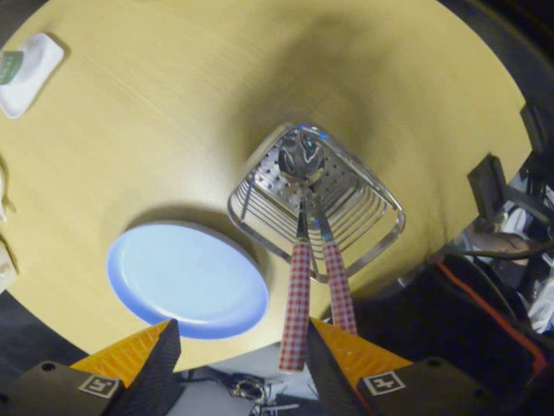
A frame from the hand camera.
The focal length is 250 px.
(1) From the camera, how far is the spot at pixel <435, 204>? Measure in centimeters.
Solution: The scene depth at the spot at pixel <435, 204> is 23.7 centimetres.
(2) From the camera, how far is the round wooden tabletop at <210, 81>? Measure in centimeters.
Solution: The scene depth at the round wooden tabletop at <210, 81> is 20.0 centimetres.
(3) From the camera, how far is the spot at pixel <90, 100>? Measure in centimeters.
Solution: The scene depth at the spot at pixel <90, 100> is 19.4 centimetres.
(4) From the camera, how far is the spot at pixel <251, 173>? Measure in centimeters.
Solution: The scene depth at the spot at pixel <251, 173> is 21.9 centimetres.
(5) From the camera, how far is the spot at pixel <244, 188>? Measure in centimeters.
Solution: The scene depth at the spot at pixel <244, 188> is 23.0 centimetres.
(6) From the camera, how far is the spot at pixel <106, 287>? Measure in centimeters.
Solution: The scene depth at the spot at pixel <106, 287> is 28.7 centimetres.
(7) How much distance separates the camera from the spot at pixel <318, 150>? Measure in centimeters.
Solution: The depth of the spot at pixel <318, 150> is 21.1 centimetres.
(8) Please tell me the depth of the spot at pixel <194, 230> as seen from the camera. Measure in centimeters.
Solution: Relative to the camera, the spot at pixel <194, 230> sits at a depth of 21.7 centimetres.
